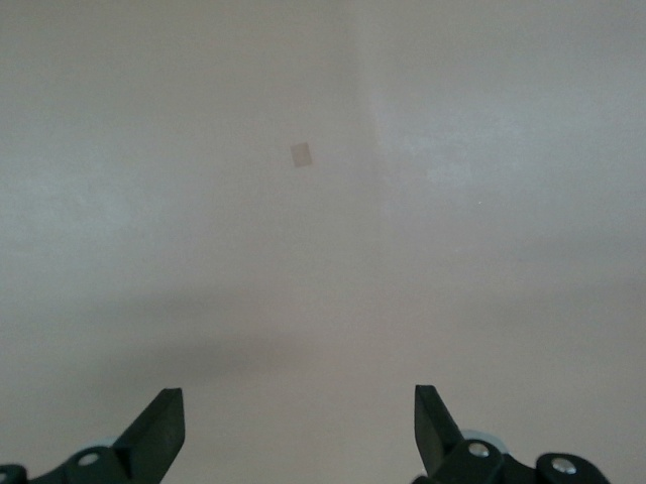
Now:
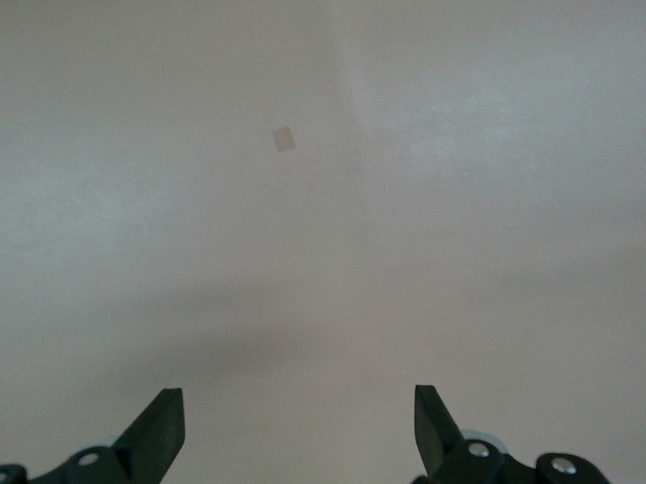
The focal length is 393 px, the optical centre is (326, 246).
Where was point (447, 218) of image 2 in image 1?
[459, 245]
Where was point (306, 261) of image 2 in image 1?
[315, 280]
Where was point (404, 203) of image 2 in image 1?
[417, 227]
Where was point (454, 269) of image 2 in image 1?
[463, 297]
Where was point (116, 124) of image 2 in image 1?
[130, 127]
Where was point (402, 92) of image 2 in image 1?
[422, 117]
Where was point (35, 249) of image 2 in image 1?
[32, 249]
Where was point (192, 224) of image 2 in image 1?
[200, 234]
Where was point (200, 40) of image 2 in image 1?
[224, 50]
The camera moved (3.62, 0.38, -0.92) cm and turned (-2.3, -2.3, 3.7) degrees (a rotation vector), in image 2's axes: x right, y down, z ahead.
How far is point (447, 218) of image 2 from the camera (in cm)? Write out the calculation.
Match in image 1: (459, 245)
Lens distortion: small
Corrected for the turn = (459, 245) rotated by (2.3, 2.3, -3.7) degrees = (476, 220)
Disparity in x = 476 - 447 = 29 px
Pixels from centre = 476 - 326 = 150 px
Depth = (focal length * move right - pixels from centre * move ahead) / disparity = (393 * 3.62 - 150 * (-0.92)) / 29 = (1422.66 - (-138)) / 29 = 1560.66 / 29 = 53.8 cm
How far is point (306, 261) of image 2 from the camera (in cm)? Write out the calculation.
Match in image 1: (315, 280)
Lens distortion: small
Corrected for the turn = (315, 280) rotated by (2.3, 2.3, -3.7) degrees = (332, 264)
Disparity in x = 332 - 306 = 26 px
Pixels from centre = 332 - 326 = 6 px
Depth = (focal length * move right - pixels from centre * move ahead) / disparity = (393 * 3.62 - 6 * (-0.92)) / 26 = (1422.66 - (-5.52)) / 26 = 1428.18 / 26 = 54.9 cm
